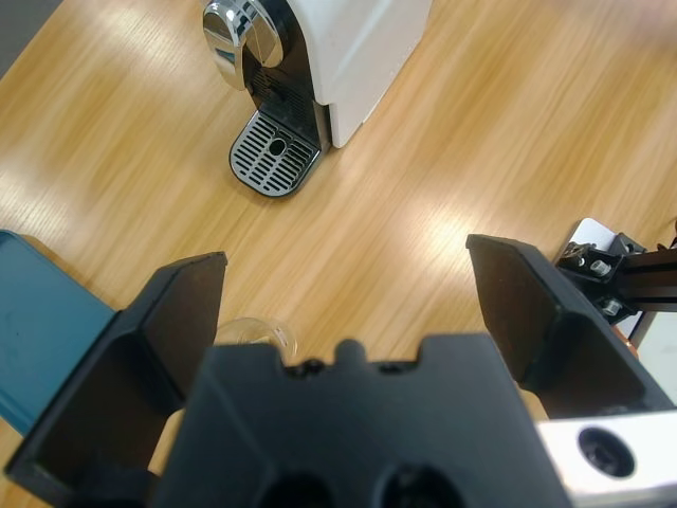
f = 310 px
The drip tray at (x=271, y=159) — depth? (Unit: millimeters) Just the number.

339

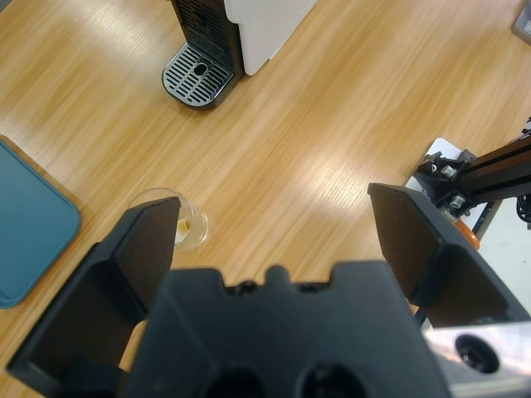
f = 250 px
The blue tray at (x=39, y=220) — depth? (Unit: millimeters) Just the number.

332

